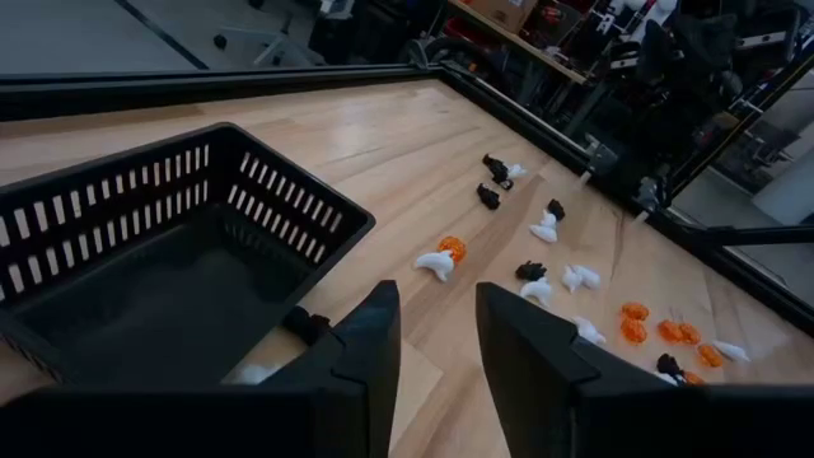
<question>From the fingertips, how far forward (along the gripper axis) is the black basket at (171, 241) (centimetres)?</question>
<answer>12.3 cm more.</answer>
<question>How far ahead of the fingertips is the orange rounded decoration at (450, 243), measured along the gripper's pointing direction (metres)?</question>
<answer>Still 0.227 m.</answer>
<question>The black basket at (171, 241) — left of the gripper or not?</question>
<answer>Yep</answer>
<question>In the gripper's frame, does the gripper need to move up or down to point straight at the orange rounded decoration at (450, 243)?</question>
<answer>The gripper should go down.</answer>
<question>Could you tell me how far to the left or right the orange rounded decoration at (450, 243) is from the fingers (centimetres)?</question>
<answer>2.4 cm right, roughly.</answer>
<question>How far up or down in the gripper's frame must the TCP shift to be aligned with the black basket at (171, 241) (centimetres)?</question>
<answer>You'd move 2.9 cm down.</answer>
